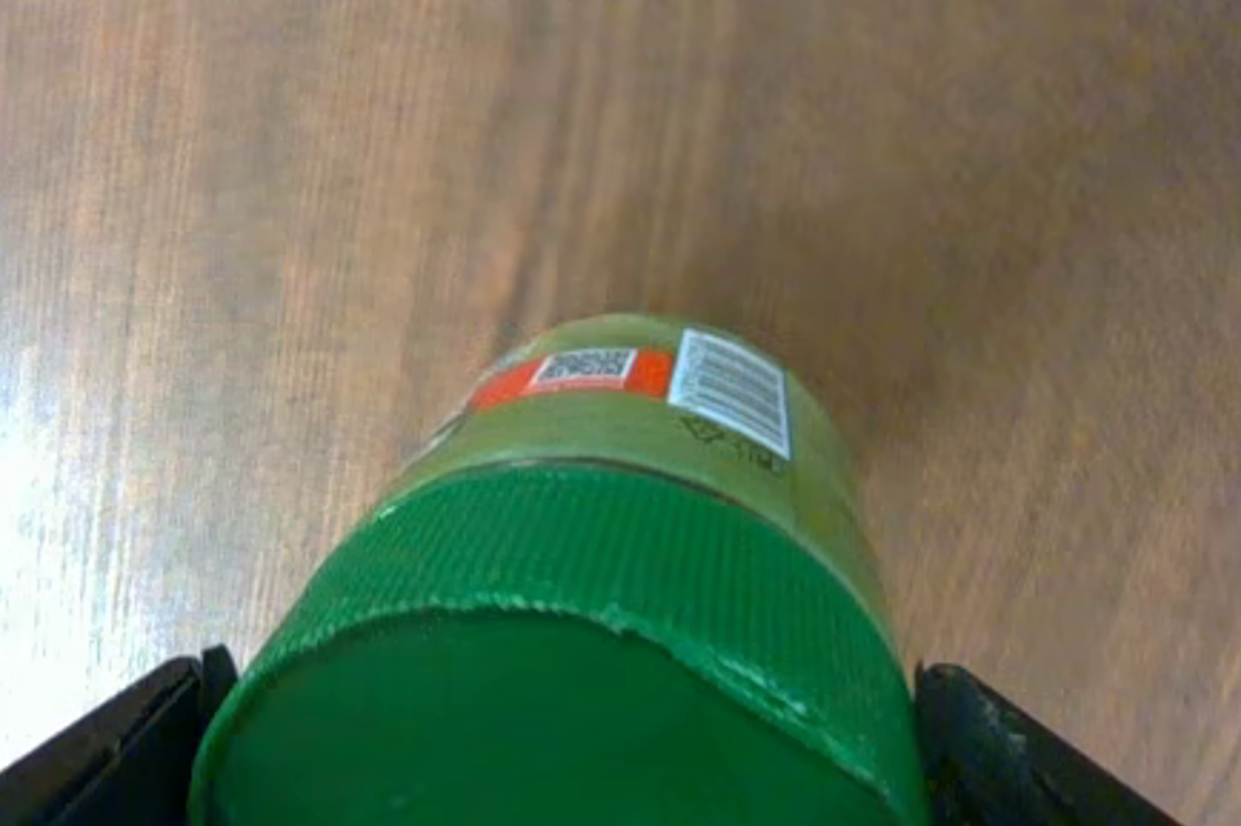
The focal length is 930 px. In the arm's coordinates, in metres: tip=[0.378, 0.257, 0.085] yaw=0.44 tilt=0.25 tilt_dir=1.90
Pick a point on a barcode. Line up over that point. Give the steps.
Barcode: at (724, 381)
Spot straight below the gripper: (547, 717)
Gap right in the image ≈ 0.023 m
Gap up in the image ≈ 0.029 m
Image right, in the arm's axes = (cos(yaw), sin(yaw)) = (cos(0.44), sin(0.44)) = (0.905, 0.426)
Image up, in the arm's axes = (-sin(yaw), cos(yaw)) = (-0.426, 0.905)
Move = gap right × image right + gap up × image up = 0.023 × (0.905, 0.426) + 0.029 × (-0.426, 0.905) = (0.008, 0.036) m
Target = tip + move = (0.378, 0.257) + (0.008, 0.036) = (0.386, 0.293) m
Length of the move = √(0.008² + 0.036²) = 0.037 m
Lined up before moving (within 0.02 m)? 0.037 ≥ 0.02, so no
